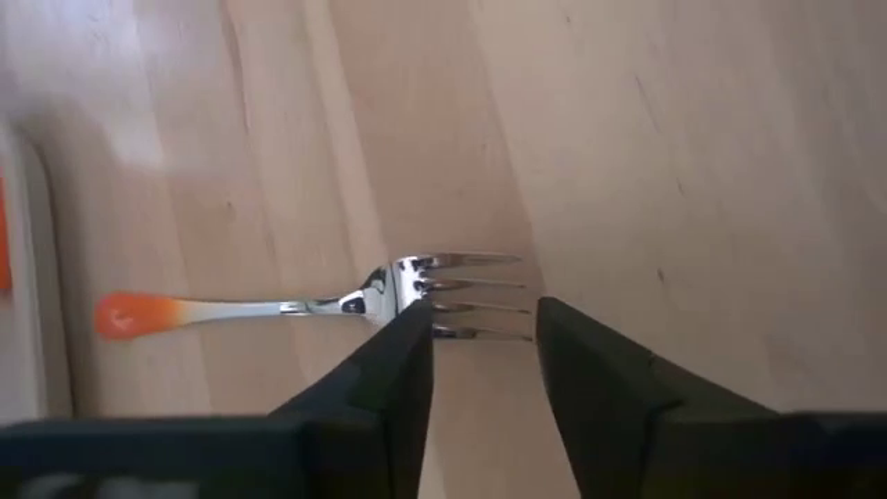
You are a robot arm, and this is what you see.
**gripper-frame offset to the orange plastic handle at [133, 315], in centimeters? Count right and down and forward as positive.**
(-14.4, 3.8, 7.2)

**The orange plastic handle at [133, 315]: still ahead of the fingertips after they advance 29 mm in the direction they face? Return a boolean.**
True

